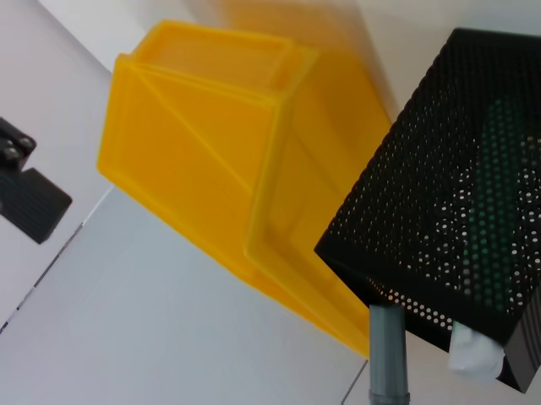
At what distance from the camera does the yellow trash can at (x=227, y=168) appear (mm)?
382 millimetres

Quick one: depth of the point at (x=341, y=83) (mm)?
255 millimetres

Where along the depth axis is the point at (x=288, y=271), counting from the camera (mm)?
261 millimetres

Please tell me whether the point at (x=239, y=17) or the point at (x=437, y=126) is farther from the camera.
the point at (x=239, y=17)

